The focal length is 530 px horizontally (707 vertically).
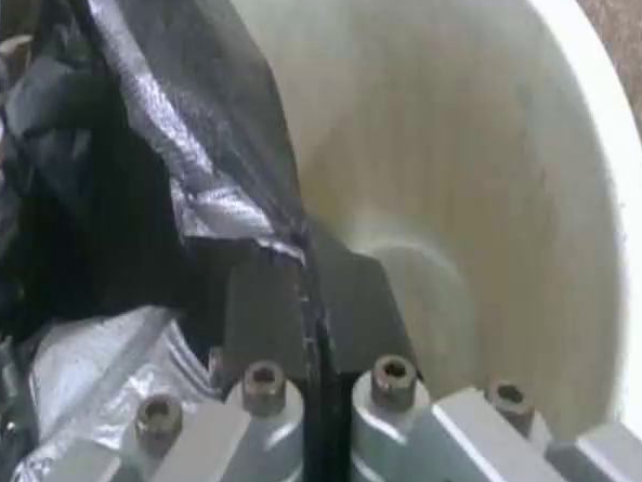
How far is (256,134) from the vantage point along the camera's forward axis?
13.7cm

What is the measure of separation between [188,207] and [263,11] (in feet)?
0.55

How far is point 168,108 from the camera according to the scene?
131mm

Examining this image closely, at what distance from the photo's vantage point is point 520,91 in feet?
0.73

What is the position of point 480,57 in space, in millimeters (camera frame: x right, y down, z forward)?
(68, -60, 239)

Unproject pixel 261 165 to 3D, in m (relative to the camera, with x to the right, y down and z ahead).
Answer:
(-0.016, -0.015, 0.134)

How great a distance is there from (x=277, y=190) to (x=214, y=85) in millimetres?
28

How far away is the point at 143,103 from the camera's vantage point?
0.428 feet

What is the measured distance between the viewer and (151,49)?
132mm

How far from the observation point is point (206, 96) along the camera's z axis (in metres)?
0.13

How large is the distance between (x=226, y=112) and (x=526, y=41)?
125 millimetres

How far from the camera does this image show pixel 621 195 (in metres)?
0.17

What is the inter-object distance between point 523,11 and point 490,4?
1.7 cm

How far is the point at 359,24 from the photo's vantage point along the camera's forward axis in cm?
27.5

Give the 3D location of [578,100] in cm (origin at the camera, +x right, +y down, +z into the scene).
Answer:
(8.5, -3.5, 18.7)

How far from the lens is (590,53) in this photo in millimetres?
183
